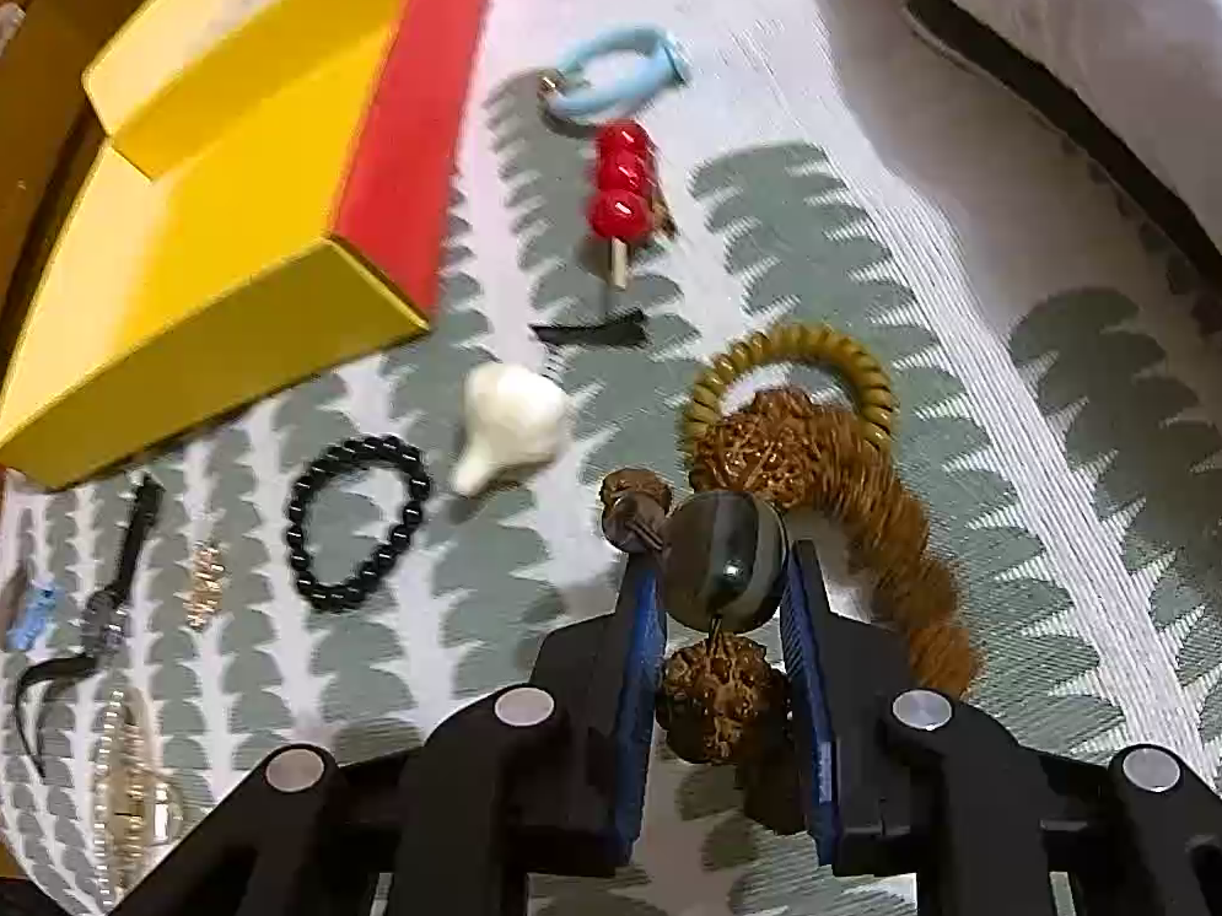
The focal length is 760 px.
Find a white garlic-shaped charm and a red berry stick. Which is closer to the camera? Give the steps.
White garlic-shaped charm: pixel (513, 424), depth: about 20.8 cm
Red berry stick: pixel (620, 184), depth: about 24.2 cm
Compare the depths: 20.8 < 24.2
Closer: white garlic-shaped charm
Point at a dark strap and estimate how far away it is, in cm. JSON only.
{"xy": [124, 574], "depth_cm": 29.0}
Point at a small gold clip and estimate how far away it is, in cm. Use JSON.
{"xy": [203, 583], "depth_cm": 26.5}
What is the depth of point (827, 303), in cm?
22.6
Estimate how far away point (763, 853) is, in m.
0.17
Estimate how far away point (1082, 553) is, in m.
0.18
